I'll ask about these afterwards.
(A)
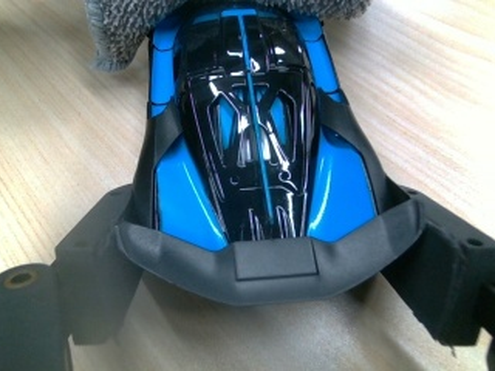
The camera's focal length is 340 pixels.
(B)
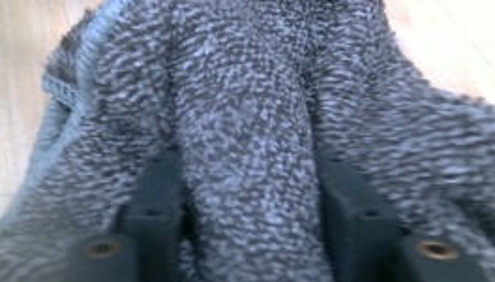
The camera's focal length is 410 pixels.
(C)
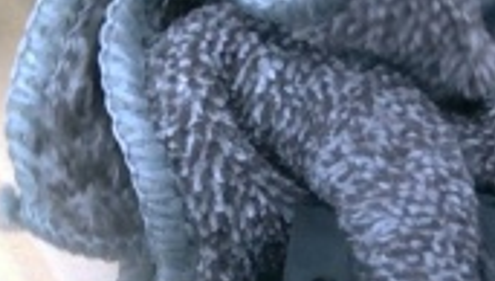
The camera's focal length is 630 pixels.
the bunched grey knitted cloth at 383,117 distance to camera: 8.6 cm
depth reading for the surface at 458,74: 8.7 cm
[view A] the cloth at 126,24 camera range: 10.3 cm
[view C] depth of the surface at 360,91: 8.8 cm
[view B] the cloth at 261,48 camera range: 8.6 cm
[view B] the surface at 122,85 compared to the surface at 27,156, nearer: the surface at 122,85
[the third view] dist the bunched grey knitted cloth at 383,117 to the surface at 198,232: 3.1 cm
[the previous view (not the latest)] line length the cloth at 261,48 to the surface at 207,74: 1.3 cm
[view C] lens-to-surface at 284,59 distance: 9.1 cm
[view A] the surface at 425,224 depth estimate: 7.0 cm
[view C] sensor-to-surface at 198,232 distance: 9.0 cm
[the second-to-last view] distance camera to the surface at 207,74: 8.3 cm
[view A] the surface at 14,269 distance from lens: 5.9 cm
